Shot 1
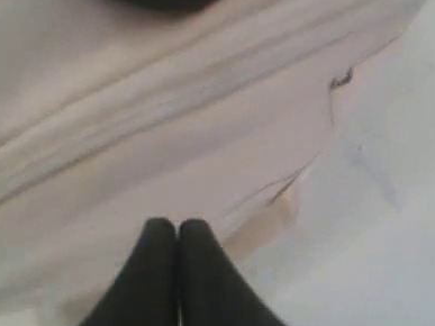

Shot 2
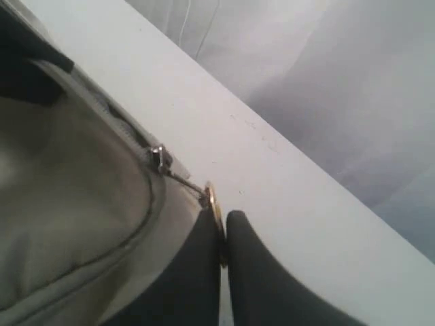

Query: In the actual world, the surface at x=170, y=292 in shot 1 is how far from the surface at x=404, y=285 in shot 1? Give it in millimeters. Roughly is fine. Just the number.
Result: 320
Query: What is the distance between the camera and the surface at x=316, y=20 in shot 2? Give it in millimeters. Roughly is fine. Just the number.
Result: 449
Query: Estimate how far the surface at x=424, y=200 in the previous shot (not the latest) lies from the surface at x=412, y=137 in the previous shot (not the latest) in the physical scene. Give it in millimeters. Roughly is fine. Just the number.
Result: 42
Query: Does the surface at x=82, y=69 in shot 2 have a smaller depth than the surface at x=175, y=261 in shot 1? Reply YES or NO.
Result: NO
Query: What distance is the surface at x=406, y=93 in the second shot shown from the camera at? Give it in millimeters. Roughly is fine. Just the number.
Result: 424
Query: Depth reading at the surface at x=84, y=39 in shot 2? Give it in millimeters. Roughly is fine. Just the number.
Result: 487
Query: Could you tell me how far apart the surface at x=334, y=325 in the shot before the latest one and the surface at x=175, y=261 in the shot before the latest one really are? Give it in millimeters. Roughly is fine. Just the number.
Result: 293
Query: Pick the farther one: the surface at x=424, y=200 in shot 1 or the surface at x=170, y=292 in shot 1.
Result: surface at x=424, y=200 in shot 1
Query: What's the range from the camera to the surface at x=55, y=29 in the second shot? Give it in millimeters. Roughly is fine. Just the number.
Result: 479
